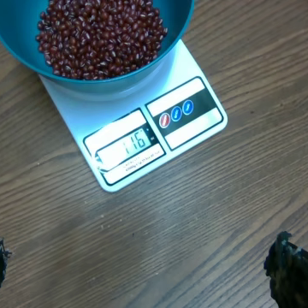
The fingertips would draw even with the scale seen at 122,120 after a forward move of 20.2 cm.
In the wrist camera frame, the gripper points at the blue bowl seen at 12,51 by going up.
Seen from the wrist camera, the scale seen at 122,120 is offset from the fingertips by 1.9 cm to the left.
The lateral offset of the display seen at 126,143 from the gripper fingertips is 1.5 cm to the left.
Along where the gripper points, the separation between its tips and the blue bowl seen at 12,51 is 14.9 cm.
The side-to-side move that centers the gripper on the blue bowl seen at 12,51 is 9.6 cm to the left.
